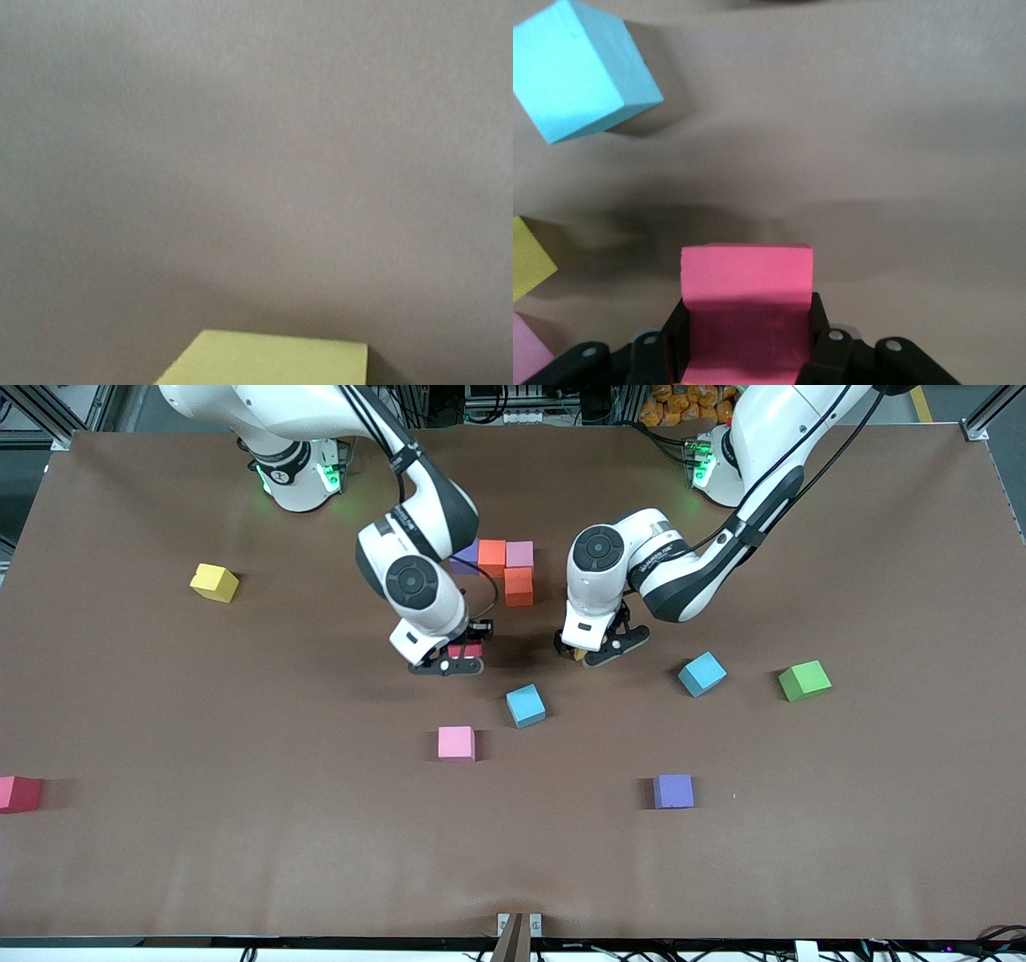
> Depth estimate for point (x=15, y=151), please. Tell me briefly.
0.238m, roughly.
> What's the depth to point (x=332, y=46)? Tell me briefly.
Roughly 0.213m from the viewpoint.
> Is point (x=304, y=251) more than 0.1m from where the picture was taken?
yes
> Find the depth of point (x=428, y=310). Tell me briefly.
Its depth is about 0.214m.
